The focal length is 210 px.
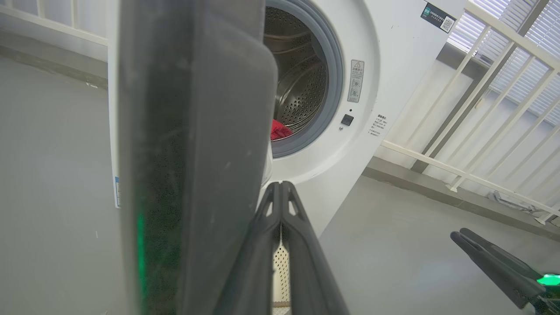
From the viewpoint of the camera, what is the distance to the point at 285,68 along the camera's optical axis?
2.365 feet

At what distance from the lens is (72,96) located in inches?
39.64

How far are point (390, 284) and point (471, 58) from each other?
136.1cm

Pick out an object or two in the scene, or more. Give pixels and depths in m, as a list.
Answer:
- white railing (503, 109): 1.299 m

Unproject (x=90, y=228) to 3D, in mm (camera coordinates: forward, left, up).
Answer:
(540, 499, -157)

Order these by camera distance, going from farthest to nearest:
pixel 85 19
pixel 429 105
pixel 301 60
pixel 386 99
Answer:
pixel 429 105 → pixel 85 19 → pixel 301 60 → pixel 386 99

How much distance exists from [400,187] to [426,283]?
81.0 cm

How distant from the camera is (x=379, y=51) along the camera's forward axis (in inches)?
15.20

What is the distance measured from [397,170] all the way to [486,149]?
0.59 metres

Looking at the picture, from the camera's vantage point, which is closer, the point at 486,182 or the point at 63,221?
the point at 63,221

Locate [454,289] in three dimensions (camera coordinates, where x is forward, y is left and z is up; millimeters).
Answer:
(824, -699, -487)

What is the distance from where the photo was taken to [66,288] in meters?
0.42

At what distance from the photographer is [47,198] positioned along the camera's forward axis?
0.56m

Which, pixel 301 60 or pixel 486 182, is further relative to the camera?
pixel 486 182

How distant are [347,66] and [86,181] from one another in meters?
0.82

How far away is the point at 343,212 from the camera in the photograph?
1.01 metres

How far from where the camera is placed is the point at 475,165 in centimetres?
146.8

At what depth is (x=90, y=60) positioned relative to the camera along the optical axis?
1180 millimetres
